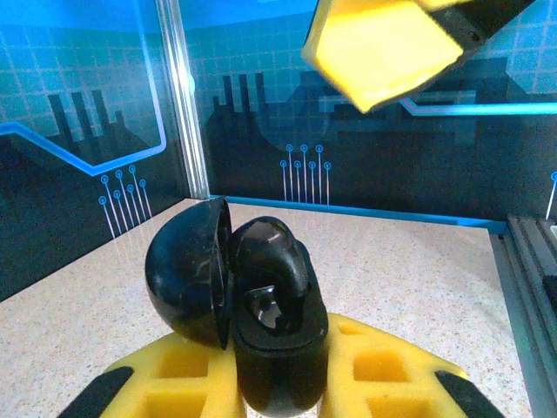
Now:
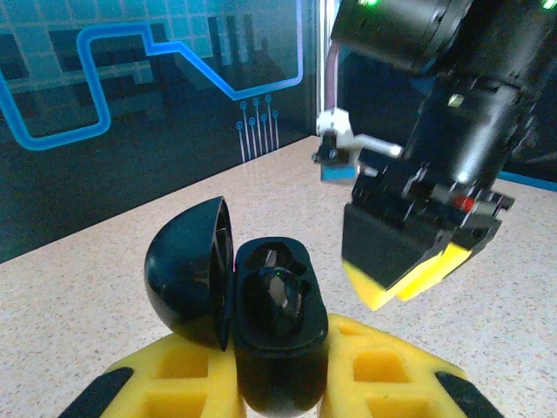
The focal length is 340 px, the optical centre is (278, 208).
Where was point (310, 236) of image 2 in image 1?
hidden
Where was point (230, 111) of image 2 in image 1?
[89, 187]
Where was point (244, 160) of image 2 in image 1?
[114, 236]
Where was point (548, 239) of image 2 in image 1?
[398, 262]
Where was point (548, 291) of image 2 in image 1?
[404, 309]
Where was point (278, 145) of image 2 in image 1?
[151, 214]
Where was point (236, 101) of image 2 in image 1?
[95, 176]
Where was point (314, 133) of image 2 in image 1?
[188, 196]
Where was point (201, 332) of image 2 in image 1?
on the gripper
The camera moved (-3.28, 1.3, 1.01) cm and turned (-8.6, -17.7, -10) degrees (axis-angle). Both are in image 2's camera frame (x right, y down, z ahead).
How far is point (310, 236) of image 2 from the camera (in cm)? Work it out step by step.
Same point in image 1: hidden, so can't triangulate
Estimated depth ≈ 50.5 cm
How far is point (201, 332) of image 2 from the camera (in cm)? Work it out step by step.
Same point in image 1: it moves with the camera, so can't triangulate
Estimated depth ≈ 6.0 cm
